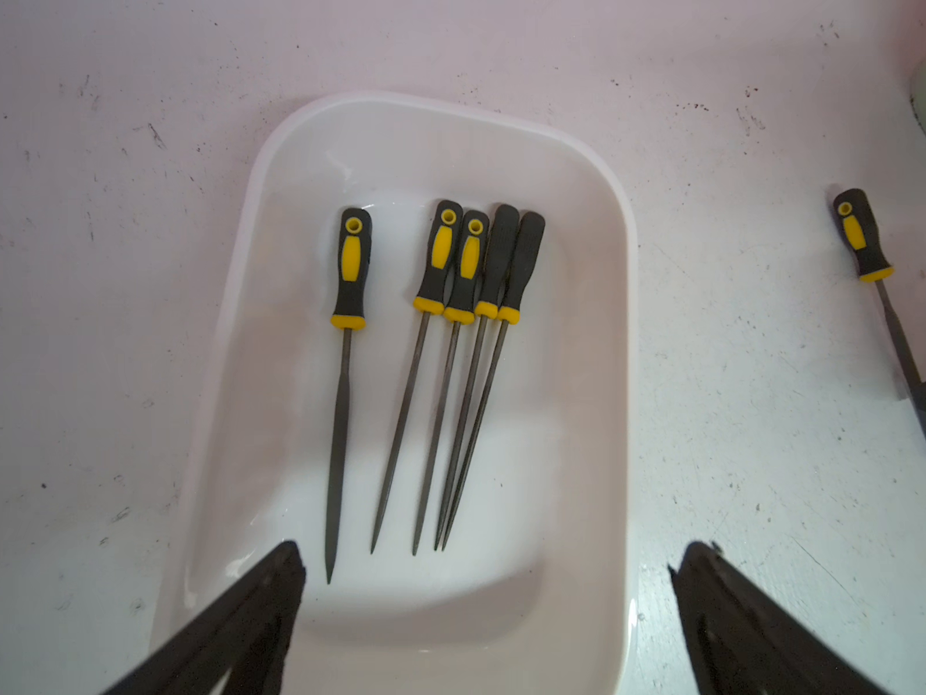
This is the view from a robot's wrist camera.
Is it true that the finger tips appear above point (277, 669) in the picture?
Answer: Yes
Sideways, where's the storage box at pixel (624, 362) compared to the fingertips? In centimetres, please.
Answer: Right 6.1 centimetres
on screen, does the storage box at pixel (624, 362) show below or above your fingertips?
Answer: Above
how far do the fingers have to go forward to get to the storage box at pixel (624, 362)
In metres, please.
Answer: 0.090 metres
